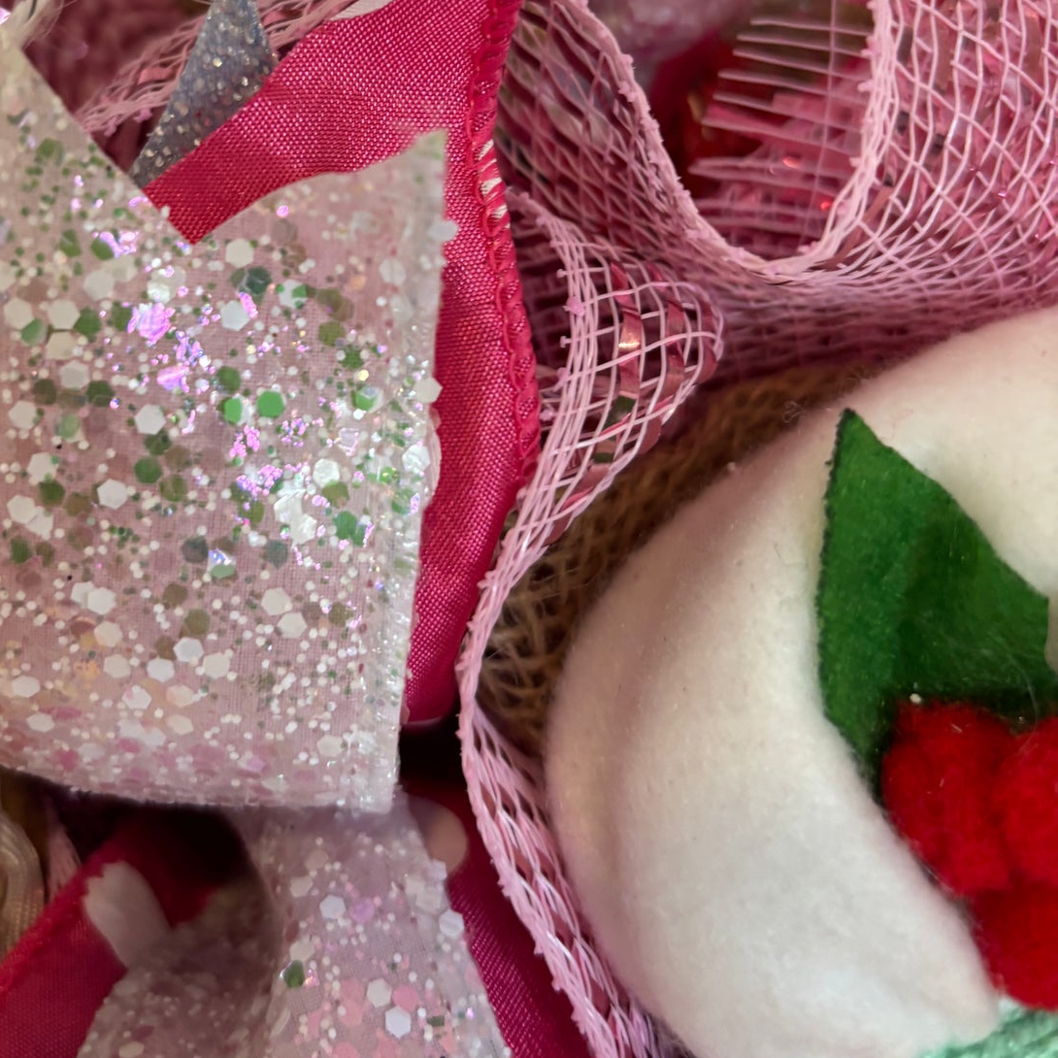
how far away is the spot at (2,427) from the camera in this shot
a. 6.8 centimeters b. 22.7 centimeters c. 3.7 centimeters d. 12.4 centimeters
b.
Tell me how far into the scene the iridescent glitter ribbon at (165,469) sits, measured from the camera.
a. 5.1 centimeters b. 10.7 centimeters c. 47.8 centimeters d. 22.6 centimeters
d.
Give me the range from the camera to the red pom pom berry at (950,793).
a. 4.7 centimeters b. 46.3 centimeters c. 21.6 centimeters d. 10.1 centimeters
c.
What's the z-distance of the spot at (183,345) from the camera?
a. 11.9 centimeters b. 22.5 centimeters c. 6.3 centimeters
b.
the depth at the spot at (855,684)?
a. 5.3 centimeters b. 22.6 centimeters c. 10.9 centimeters d. 46.7 centimeters
b.
What's the distance from my viewpoint to the spot at (299,117)?
a. 7.1 centimeters b. 13.0 centimeters c. 43.3 centimeters d. 23.8 centimeters
d.
So how far is the spot at (299,117) from the red pom pom berry at (950,793)?
a. 6.1 centimeters b. 10.9 centimeters c. 19.3 centimeters d. 3.4 centimeters
b.
